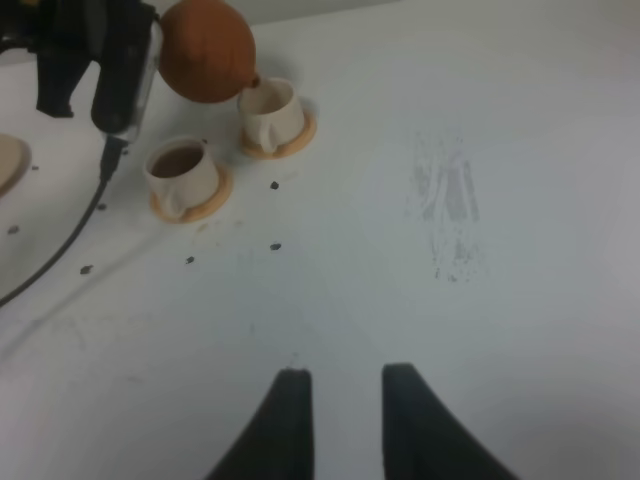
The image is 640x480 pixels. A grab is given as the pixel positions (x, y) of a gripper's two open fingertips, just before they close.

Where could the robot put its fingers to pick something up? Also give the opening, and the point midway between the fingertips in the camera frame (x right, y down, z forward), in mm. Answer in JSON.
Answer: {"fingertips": [[145, 203], [228, 166]], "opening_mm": 79, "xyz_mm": [-114, -52, 529]}

